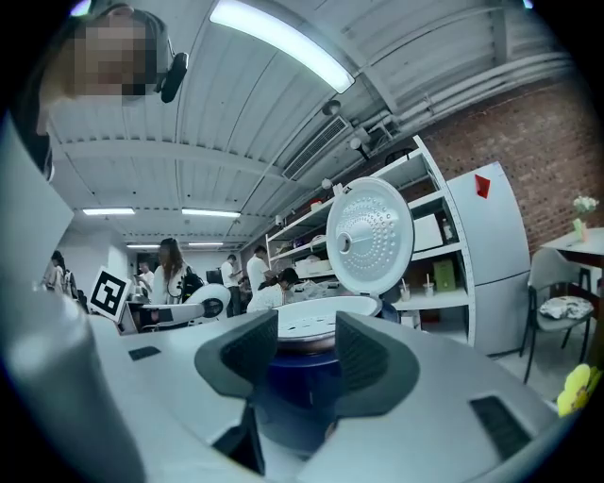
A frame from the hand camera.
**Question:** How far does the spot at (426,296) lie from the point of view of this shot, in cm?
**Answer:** That's 100.2 centimetres.

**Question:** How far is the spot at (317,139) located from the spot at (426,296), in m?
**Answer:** 2.120 metres or so.

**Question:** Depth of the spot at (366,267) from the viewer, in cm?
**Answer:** It's roughly 30.7 centimetres from the lens.

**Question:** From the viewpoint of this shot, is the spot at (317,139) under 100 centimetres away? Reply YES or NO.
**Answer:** NO.

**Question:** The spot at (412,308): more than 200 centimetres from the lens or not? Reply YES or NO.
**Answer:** NO.

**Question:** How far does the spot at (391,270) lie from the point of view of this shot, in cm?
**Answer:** Roughly 24.5 centimetres from the viewpoint.

